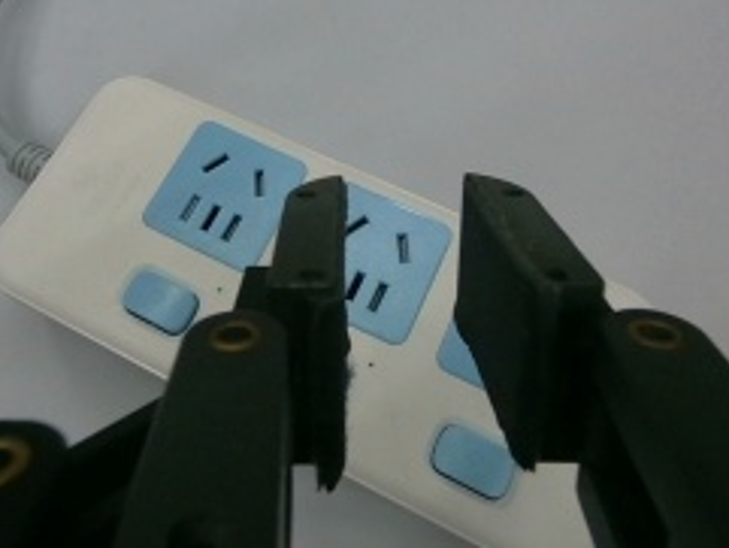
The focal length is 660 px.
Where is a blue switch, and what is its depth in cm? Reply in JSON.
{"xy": [161, 301], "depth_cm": 16.4}
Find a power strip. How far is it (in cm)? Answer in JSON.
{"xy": [140, 225], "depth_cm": 17.3}
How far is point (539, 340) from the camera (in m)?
0.075
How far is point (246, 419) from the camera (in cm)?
6.0
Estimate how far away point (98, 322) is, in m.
0.163
